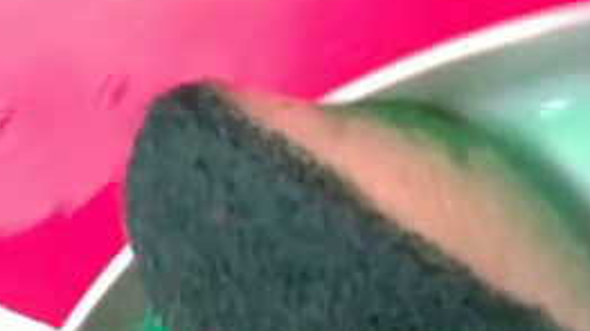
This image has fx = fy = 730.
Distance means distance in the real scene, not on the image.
* **measured distance pixel (406, 79) to pixel (575, 275):** 3.0 centimeters
* **pixel (377, 129)-pixel (39, 284) closer to camera:** Pixel (377, 129)
* **dist pixel (300, 217) to pixel (39, 284):** 5.6 centimeters
